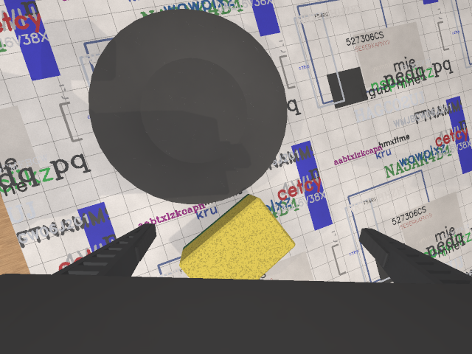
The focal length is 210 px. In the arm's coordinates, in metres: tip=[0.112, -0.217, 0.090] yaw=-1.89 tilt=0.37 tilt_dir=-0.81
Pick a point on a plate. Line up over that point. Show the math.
Plate: pixel (187, 106)
Where the gripper would land: (226, 201)
Gap right in the image: about -0.042 m
Gap up in the image: about 0.095 m
Image right, in the arm's axes = (cos(yaw), sin(yaw)) = (cos(-1.89), sin(-1.89)) = (-0.314, -0.949)
Image up, in the arm's axes = (-sin(yaw), cos(yaw)) = (0.949, -0.314)
Move = gap right * image right + gap up * image up = -0.042 * (-0.314, -0.949) + 0.095 * (0.949, -0.314) = (0.103, 0.010) m
Target = tip + move = (0.112, -0.217) + (0.103, 0.010) = (0.215, -0.207) m
Length of the move = sqrt(0.103^2 + 0.010^2) = 0.103 m
Already lined up (within 0.02 m)? 0.103 >= 0.02, so no
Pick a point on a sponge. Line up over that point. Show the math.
Sponge: pixel (237, 244)
Where the gripper would land: (226, 201)
Gap right in the image: about 0.005 m
Gap up in the image: about -0.032 m
Image right, in the arm's axes = (cos(yaw), sin(yaw)) = (cos(-1.89), sin(-1.89)) = (-0.314, -0.949)
Image up, in the arm's axes = (-sin(yaw), cos(yaw)) = (0.949, -0.314)
Move = gap right * image right + gap up * image up = 0.005 * (-0.314, -0.949) + (-0.032) * (0.949, -0.314) = (-0.032, 0.005) m
Target = tip + move = (0.112, -0.217) + (-0.032, 0.005) = (0.080, -0.212) m
Length of the move = sqrt((-0.032)^2 + 0.005^2) = 0.032 m
Already lined up (within 0.02 m)? 0.032 >= 0.02, so no
